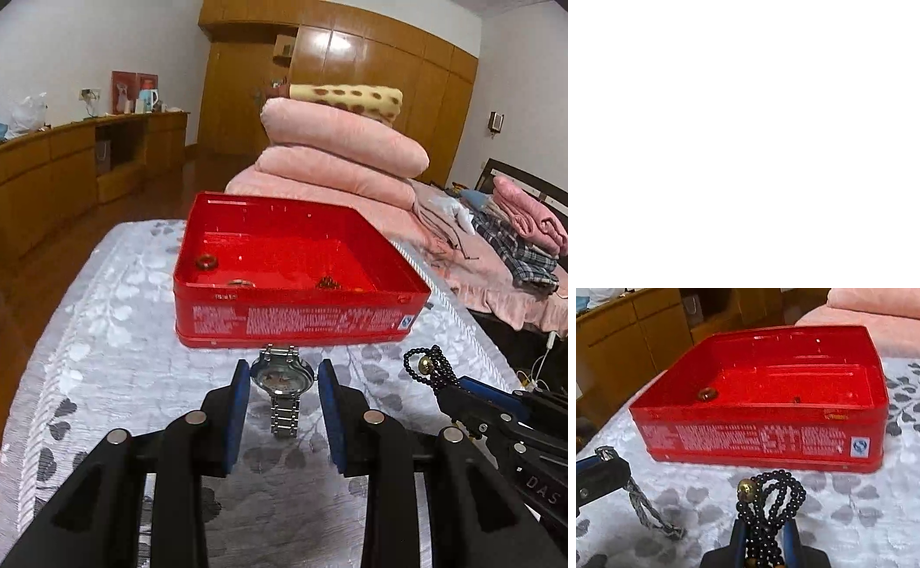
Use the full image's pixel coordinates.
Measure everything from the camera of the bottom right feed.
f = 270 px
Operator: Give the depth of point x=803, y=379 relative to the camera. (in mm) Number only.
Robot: 382
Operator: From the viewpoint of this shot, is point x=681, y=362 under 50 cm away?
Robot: yes
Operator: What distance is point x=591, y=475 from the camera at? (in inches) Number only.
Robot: 4.9
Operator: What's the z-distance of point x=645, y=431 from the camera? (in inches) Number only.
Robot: 10.6
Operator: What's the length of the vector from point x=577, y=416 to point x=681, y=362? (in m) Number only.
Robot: 1.776
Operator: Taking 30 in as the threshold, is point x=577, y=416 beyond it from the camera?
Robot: yes
